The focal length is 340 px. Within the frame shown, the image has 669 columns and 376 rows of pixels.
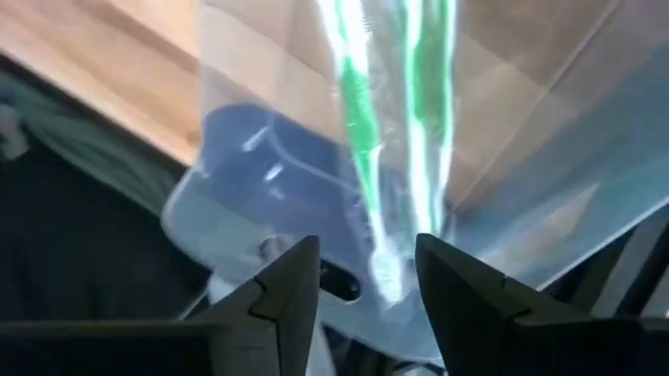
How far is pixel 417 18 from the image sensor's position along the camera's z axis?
0.14 meters

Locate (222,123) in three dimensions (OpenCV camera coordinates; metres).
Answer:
(-0.076, -0.041, 0.217)

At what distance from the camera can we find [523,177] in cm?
16.2

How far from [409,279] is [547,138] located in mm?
98

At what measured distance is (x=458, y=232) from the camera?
189mm

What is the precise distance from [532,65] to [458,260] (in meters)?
0.10

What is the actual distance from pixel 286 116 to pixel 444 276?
0.14m

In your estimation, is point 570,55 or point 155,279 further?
point 155,279

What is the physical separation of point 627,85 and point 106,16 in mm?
268

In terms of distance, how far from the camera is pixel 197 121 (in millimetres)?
229

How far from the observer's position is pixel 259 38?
0.17 metres

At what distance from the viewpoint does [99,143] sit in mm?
497

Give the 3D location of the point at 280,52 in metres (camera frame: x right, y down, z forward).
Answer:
(-0.031, -0.069, 0.174)

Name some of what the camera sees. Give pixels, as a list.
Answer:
- green toothbrush [360,136]

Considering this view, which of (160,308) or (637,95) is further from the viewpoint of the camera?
(160,308)

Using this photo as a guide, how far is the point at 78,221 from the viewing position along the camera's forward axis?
20.78 inches

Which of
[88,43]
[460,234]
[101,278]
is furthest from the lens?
[101,278]

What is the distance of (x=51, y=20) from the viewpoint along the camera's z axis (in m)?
0.22
